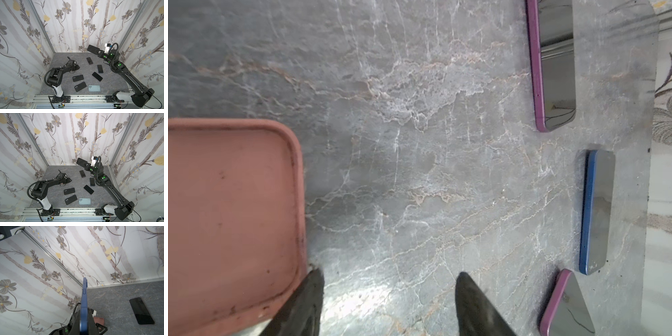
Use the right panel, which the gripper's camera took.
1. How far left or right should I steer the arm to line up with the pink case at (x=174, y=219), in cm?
left 7.5 centimeters
